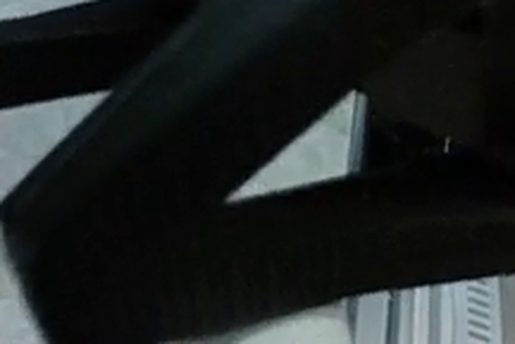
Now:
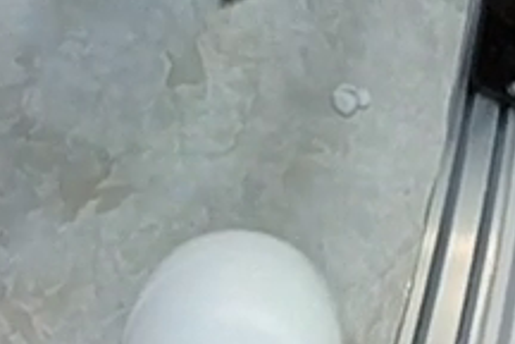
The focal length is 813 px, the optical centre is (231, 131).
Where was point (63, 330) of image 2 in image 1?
out of view
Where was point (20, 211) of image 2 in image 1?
out of view
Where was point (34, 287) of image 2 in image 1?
out of view
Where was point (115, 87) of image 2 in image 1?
out of view
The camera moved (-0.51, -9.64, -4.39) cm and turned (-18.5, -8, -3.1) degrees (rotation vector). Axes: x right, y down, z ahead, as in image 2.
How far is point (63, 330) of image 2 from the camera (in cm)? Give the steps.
Same point in image 1: out of view, so can't triangulate
Depth ≈ 45.1 cm
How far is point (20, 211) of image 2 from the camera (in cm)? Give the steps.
Same point in image 1: out of view, so can't triangulate
Depth ≈ 48.1 cm
